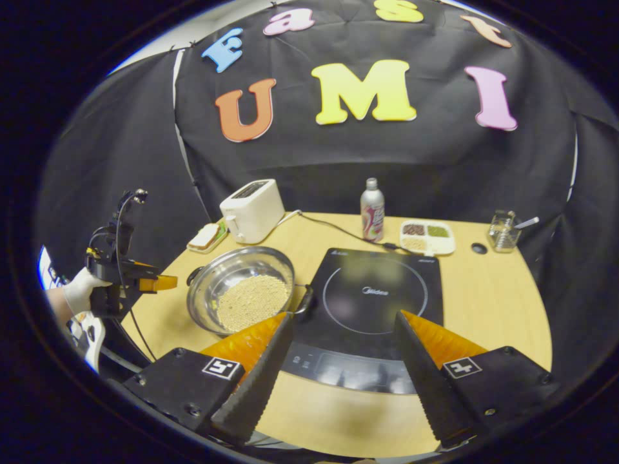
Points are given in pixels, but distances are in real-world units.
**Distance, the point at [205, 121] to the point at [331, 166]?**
69.1 cm

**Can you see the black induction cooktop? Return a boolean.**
True

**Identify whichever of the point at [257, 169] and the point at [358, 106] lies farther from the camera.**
The point at [257, 169]

